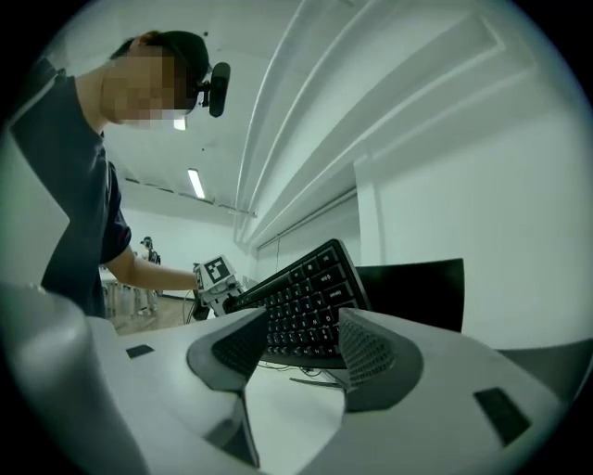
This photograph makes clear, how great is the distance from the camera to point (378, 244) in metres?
0.483

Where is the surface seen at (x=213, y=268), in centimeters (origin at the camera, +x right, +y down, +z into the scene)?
(-20.0, 7.4, 30.3)

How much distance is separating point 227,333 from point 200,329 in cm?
1.4

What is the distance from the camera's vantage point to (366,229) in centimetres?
53.2

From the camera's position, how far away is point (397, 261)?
1.374 ft

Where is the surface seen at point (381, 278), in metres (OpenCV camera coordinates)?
(0.179, 0.088, 0.266)

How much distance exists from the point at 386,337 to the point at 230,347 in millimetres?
76

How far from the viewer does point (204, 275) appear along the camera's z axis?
0.281 metres

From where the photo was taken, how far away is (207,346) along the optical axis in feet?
0.149

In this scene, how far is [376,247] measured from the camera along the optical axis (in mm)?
489

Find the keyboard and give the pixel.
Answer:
(306,295)

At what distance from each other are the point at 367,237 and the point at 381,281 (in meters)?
0.298

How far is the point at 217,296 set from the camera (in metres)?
0.296

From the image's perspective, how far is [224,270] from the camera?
32.0 centimetres
